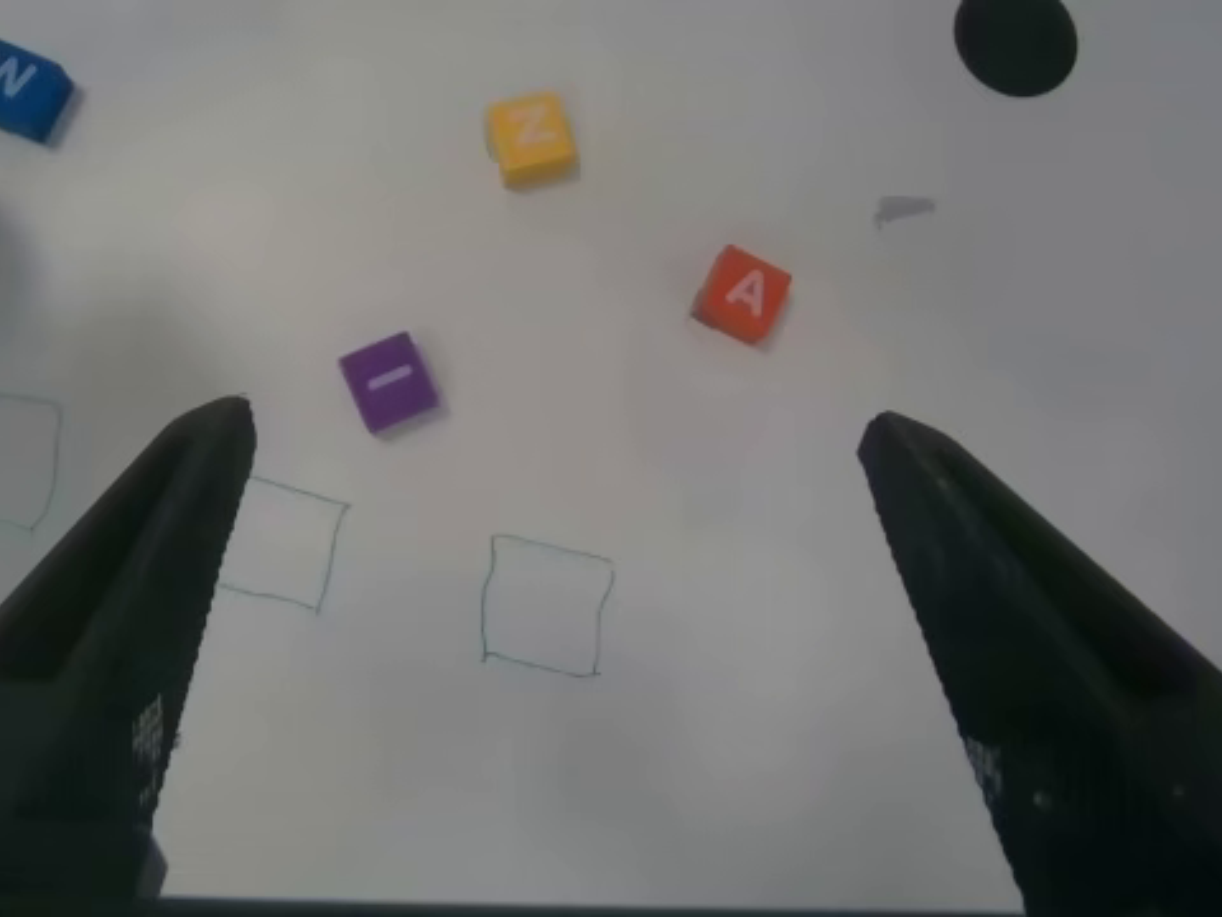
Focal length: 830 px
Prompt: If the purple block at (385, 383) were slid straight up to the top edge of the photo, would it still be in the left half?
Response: yes

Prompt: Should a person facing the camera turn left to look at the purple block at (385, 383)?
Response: no

